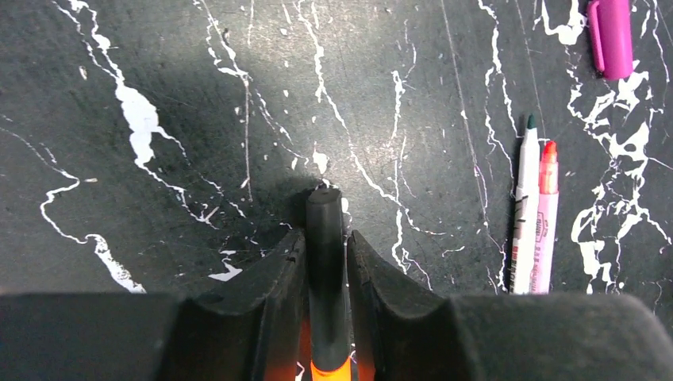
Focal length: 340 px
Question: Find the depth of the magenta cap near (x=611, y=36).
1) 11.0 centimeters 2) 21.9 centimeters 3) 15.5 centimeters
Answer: 3

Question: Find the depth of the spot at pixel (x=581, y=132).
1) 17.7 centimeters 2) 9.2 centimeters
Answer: 1

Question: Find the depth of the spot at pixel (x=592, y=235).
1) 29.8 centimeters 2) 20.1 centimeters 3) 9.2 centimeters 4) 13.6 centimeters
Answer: 2

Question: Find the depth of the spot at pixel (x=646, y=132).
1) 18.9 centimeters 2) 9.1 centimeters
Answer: 1

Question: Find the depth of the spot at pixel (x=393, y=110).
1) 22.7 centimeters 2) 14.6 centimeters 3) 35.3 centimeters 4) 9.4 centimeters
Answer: 2

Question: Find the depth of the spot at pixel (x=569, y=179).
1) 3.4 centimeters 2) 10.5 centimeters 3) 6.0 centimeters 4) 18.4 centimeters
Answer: 4

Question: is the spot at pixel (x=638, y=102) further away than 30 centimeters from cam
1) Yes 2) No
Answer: 2

